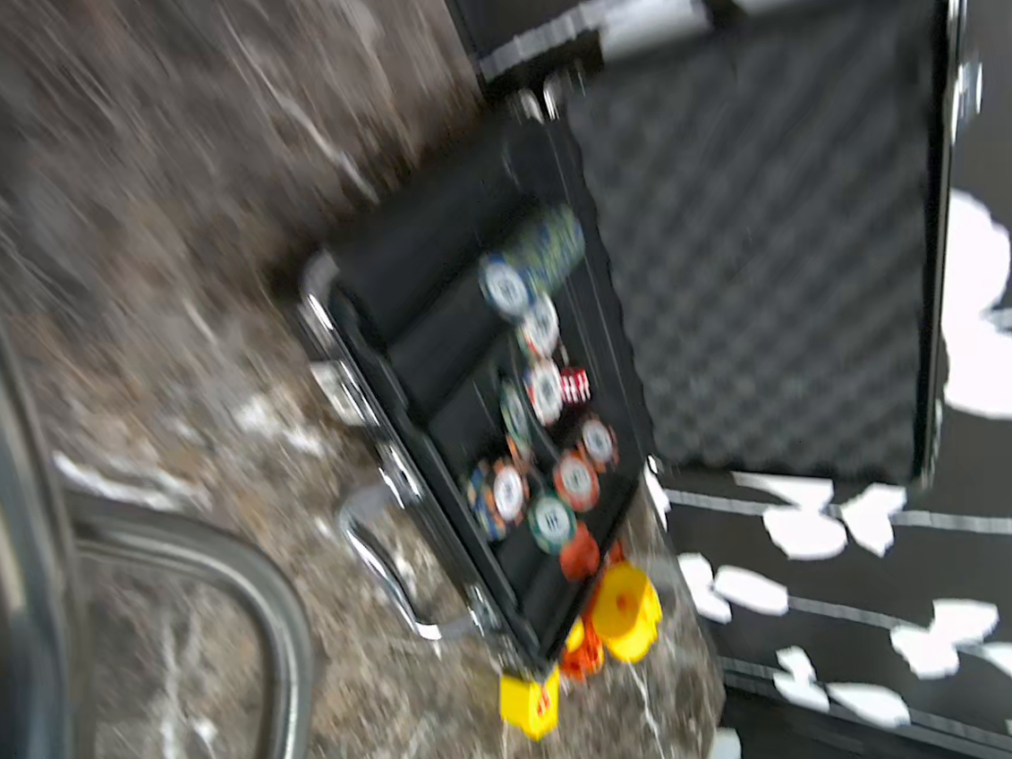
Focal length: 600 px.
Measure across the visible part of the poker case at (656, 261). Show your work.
Physical span ≈ 31.2 cm
Edge pixels: (558, 67), (765, 473)
Apparent span = sqrt((765 - 558)^2 + (473 - 67)^2) = 456 px
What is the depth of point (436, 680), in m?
0.376
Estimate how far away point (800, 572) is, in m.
0.678
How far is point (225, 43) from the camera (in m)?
0.243
